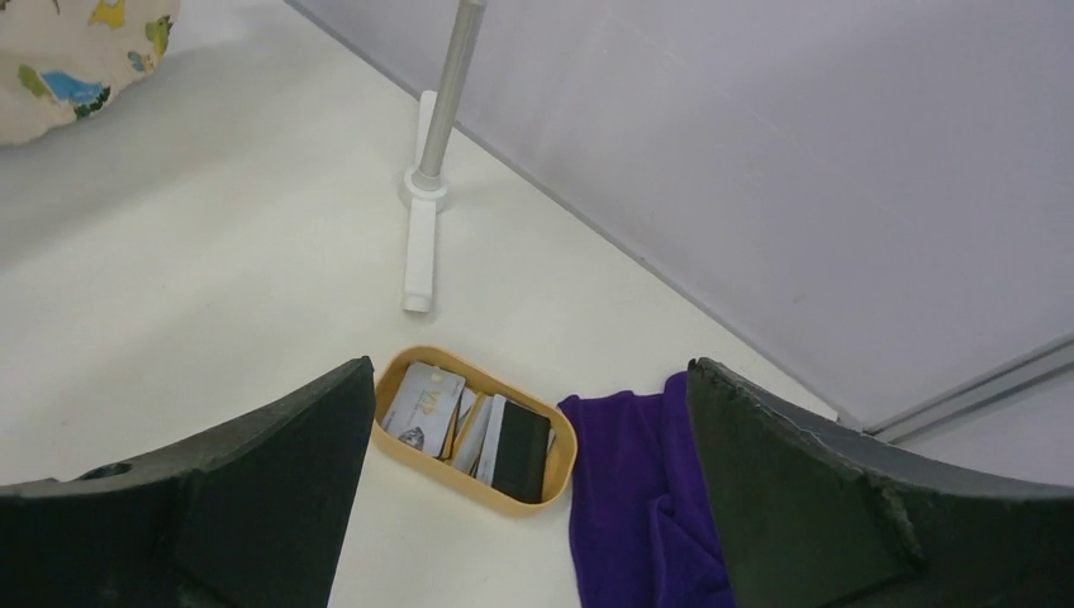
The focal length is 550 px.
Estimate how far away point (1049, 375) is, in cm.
56.3
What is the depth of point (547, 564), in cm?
47.6
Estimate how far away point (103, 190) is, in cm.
53.1
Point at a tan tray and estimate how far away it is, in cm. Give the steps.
Location: (431, 355)
Edge pixels: (445, 484), (498, 381)
Apparent size = √((498 − 445)² + (484 − 381)²) = 116 px
Real size ≈ 10.8 cm
Depth = focal length × real size / apparent size = 550 × 10.8 / 116 = 51.2 cm
